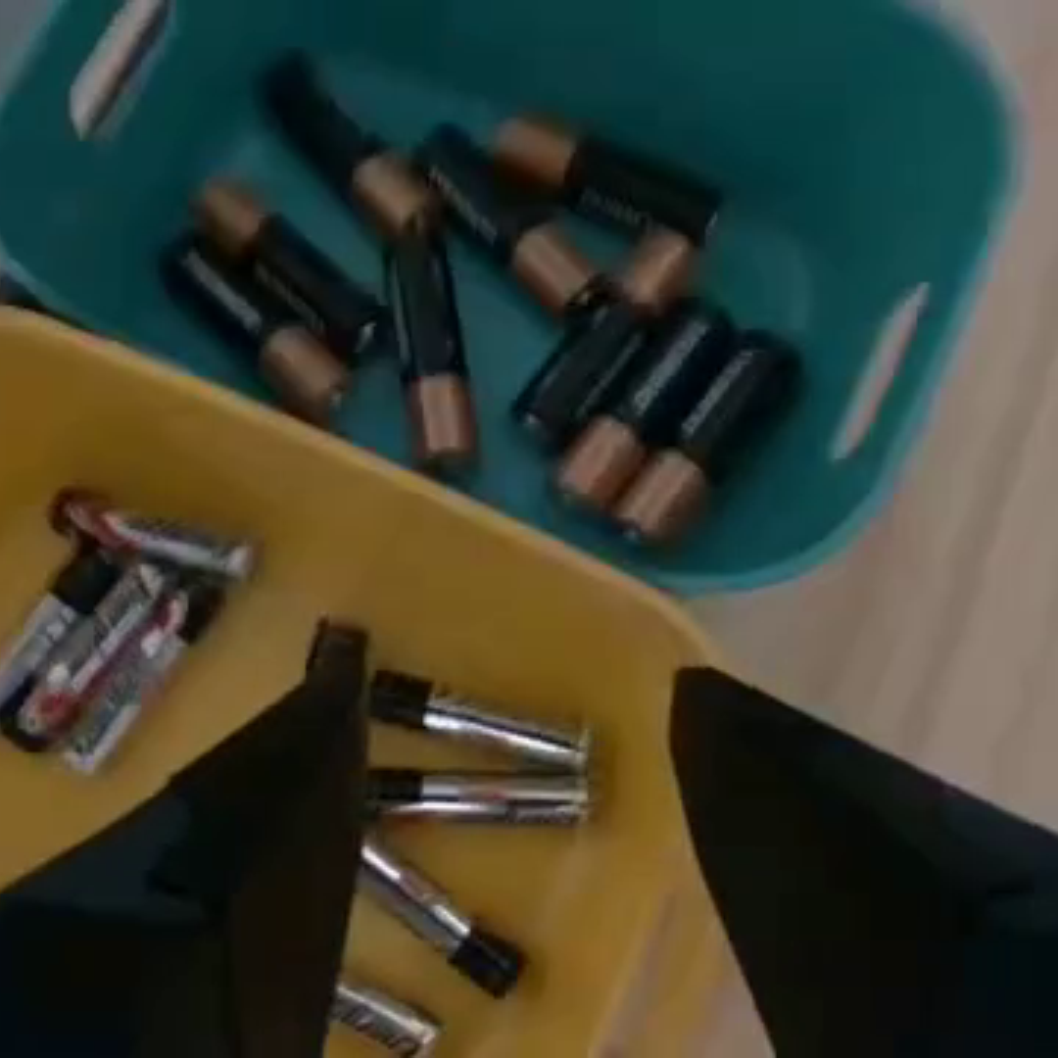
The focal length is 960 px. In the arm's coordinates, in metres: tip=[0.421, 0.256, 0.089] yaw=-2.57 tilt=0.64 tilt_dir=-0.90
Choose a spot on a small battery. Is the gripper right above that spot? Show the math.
Small battery: pixel (412, 703)
Spot straight below the gripper: (513, 747)
Offset right in the image ≈ -0.018 m
Offset up in the image ≈ 0.008 m
Image right, in the arm's axes = (cos(yaw), sin(yaw)) = (cos(-2.57), sin(-2.57)) = (-0.841, -0.541)
Image up, in the arm's axes = (-sin(yaw), cos(yaw)) = (0.541, -0.841)
Move = offset right * image right + offset up * image up = -0.018 * (-0.841, -0.541) + 0.008 * (0.541, -0.841) = (0.019, 0.003) m
Goal = tip + move = (0.421, 0.256) + (0.019, 0.003) = (0.440, 0.259) m
Length of the move = sqrt(0.019^2 + 0.003^2) = 0.019 m
Lined up (within 0.02 m)? 0.019 < 0.02, so yes
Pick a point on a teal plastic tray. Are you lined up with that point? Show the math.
Teal plastic tray: pixel (824, 101)
Spot straight below the gripper: (513, 747)
Offset right in the image ≈ 0.057 m
Offset up in the image ≈ 0.109 m
Image right, in the arm's axes = (cos(yaw), sin(yaw)) = (cos(-2.57), sin(-2.57)) = (-0.841, -0.541)
Image up, in the arm's axes = (-sin(yaw), cos(yaw)) = (0.541, -0.841)
Move = offset right * image right + offset up * image up = 0.057 * (-0.841, -0.541) + 0.109 * (0.541, -0.841) = (0.011, -0.123) m
Goal = tip + move = (0.421, 0.256) + (0.011, -0.123) = (0.432, 0.133) m
Length of the move = sqrt(0.011^2 + (-0.123)^2) = 0.123 m
Lined up (within 0.02 m)? 0.123 >= 0.02, so no
